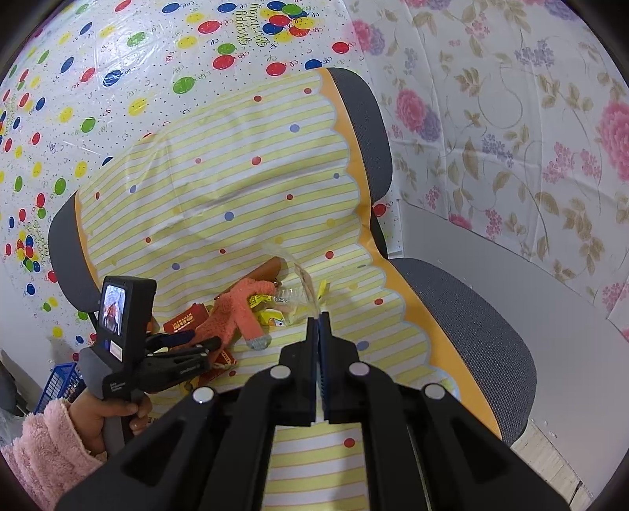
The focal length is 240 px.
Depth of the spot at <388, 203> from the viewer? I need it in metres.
0.705 m.
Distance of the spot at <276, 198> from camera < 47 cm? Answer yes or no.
Yes.
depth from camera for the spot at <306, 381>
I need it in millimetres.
75 mm.
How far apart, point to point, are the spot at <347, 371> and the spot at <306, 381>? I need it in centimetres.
1.4 cm.
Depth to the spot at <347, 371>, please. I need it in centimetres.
7.4 cm.
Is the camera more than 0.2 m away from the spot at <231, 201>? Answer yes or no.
Yes.
